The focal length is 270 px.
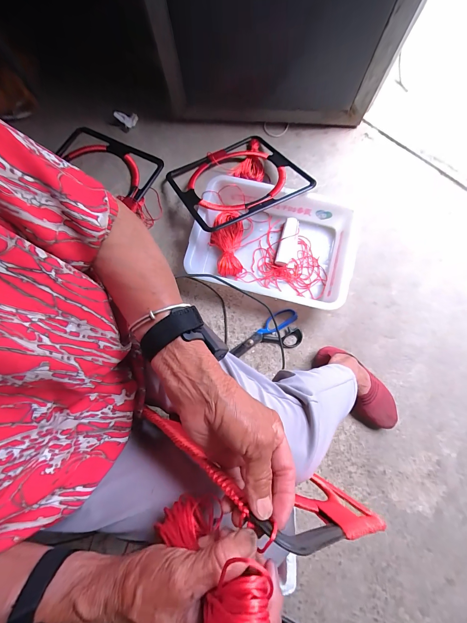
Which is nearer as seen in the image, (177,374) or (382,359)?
(177,374)

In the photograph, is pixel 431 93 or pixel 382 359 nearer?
pixel 382 359

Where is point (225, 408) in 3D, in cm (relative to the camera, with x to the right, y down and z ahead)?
(-0.6, 7.9, 21.7)

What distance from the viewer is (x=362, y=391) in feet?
2.045

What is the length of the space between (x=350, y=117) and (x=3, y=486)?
1.083 meters

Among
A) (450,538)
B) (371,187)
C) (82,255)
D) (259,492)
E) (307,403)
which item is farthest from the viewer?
(371,187)

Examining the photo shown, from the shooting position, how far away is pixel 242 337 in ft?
2.424

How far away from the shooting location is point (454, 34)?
0.754 meters

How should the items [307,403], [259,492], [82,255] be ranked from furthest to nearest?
[307,403] → [82,255] → [259,492]

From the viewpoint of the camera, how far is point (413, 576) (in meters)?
0.630

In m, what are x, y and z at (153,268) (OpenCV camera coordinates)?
(-0.079, -0.043, 0.263)

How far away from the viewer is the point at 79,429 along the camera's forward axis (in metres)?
0.292

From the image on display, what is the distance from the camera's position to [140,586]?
7.54 inches

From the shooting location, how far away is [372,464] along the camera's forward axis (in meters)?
0.666

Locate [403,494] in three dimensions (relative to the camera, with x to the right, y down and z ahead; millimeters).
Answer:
(417, 449, 653)

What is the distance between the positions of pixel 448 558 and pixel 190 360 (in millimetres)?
869

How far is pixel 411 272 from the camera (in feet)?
2.468

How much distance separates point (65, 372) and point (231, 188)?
67.3 centimetres

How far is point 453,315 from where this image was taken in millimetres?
720

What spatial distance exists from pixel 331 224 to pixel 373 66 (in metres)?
0.373

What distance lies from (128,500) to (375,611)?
28.54 inches

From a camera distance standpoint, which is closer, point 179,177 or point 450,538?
point 450,538

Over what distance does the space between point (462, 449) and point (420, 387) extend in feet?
0.566
